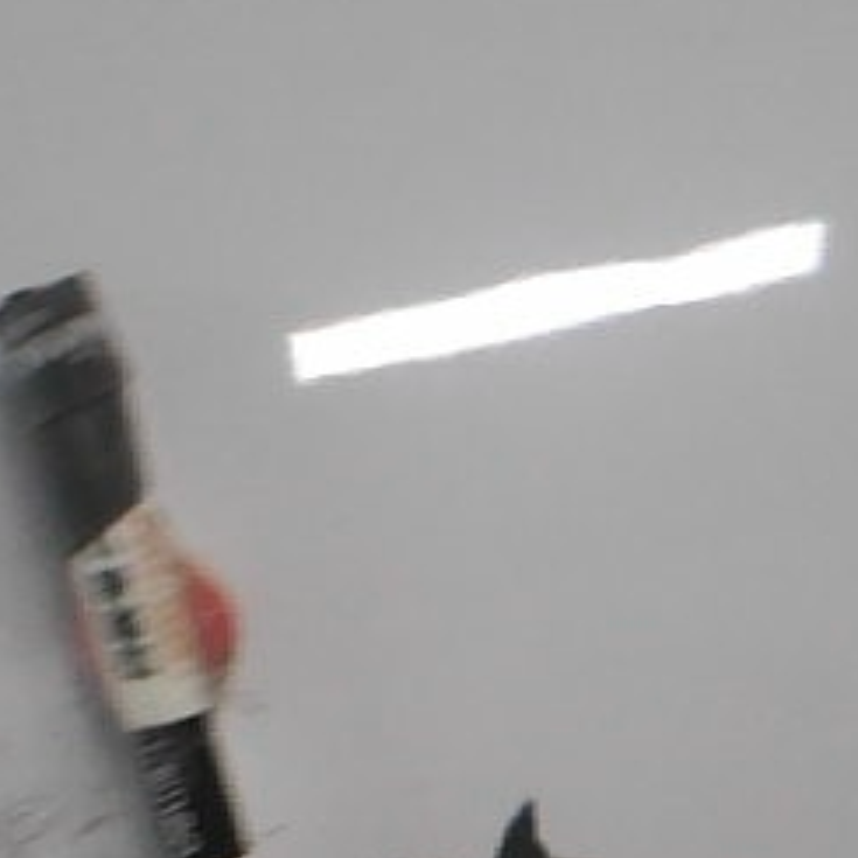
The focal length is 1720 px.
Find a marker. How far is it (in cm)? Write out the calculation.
Position in the image: (68, 379)
Edge pixels: (79, 617), (186, 584)
Apparent span = √((186 - 79)² + (617 - 584)²) = 112 px
Real span ≈ 1.9 cm
Depth = focal length × real span / apparent span = 1720 × 1.9 / 112 = 29.2 cm
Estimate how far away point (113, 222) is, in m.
0.320
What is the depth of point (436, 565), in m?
0.336
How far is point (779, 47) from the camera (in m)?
0.335
